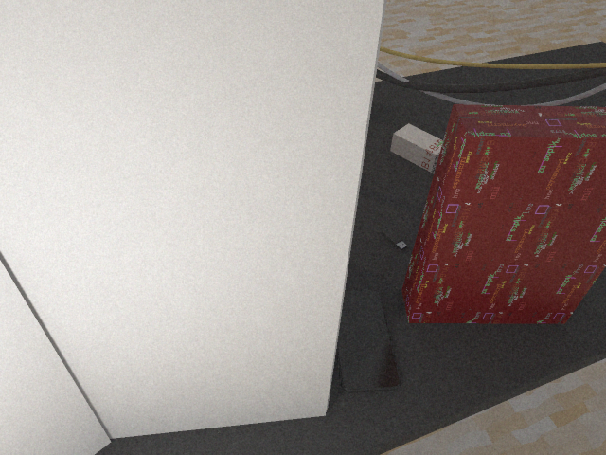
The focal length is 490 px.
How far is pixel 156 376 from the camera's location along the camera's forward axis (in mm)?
439

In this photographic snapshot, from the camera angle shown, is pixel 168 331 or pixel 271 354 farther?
pixel 271 354

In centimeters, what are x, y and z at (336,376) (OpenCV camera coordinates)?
(4.0, 17.5, 57.3)

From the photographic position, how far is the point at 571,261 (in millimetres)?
548

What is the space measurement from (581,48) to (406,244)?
89.0cm

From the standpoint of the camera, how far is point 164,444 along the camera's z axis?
513 mm

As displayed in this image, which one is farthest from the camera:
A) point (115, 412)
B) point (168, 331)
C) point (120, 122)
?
point (115, 412)

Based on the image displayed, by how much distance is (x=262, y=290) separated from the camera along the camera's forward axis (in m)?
0.371

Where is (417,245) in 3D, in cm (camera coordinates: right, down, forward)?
(13.8, 2.2, 59.1)

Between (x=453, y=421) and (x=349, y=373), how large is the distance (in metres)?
0.129

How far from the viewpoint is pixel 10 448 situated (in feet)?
1.340

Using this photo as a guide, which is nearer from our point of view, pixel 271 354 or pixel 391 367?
pixel 271 354

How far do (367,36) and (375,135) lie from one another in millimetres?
707

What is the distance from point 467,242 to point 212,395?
307mm

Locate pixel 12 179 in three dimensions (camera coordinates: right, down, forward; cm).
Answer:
(-16.3, -2.7, 27.4)

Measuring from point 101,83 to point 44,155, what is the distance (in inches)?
2.27

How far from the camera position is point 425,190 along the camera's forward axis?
822mm

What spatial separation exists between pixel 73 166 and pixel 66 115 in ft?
0.108

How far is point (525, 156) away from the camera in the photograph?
0.445 metres

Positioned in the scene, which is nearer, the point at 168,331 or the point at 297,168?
the point at 297,168

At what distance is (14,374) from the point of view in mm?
368

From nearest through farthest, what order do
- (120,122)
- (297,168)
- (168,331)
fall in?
(120,122) < (297,168) < (168,331)

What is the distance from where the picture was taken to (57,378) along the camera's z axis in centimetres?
40.3
